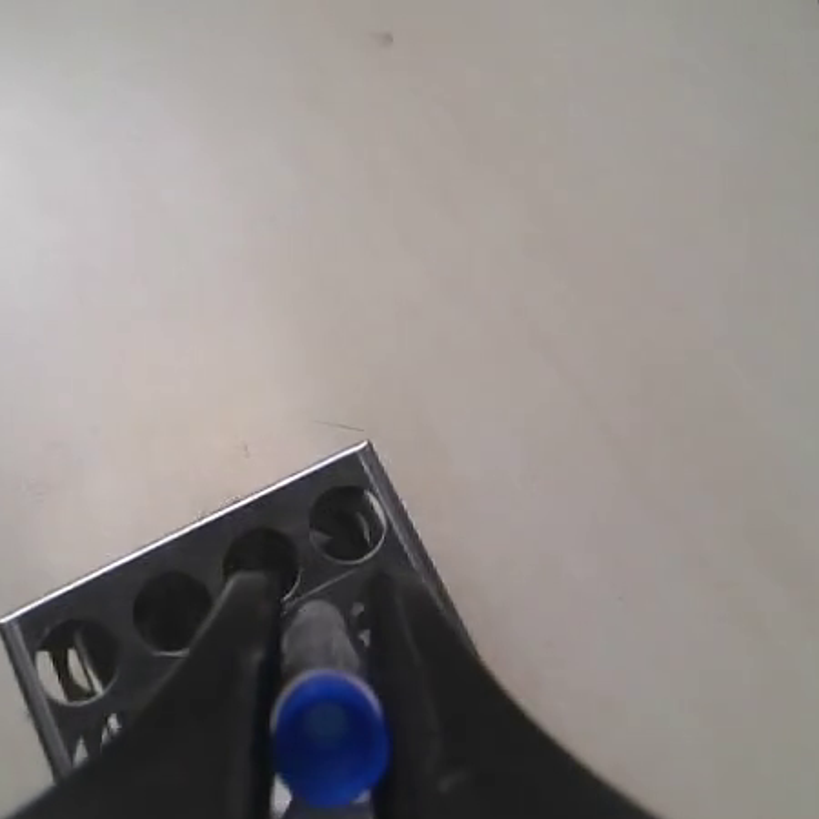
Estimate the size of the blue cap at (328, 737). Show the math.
Actual size ≈ 1.1 cm
Opposite edges: (274, 747), (384, 728)
Size in pixels = sqrt((384 - 274)^2 + (747 - 728)^2) = 112 px
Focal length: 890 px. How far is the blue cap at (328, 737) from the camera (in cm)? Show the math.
Distance from the camera = focal length * actual size / size in pixels = 890 * 1.1 / 112 = 8.7 cm
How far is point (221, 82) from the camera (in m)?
0.383
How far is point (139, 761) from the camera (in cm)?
7.3
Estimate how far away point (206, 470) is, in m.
0.333
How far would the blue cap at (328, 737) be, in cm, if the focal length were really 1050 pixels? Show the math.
Distance from the camera = focal length * actual size / size in pixels = 1050 * 1.1 / 112 = 10.3 cm
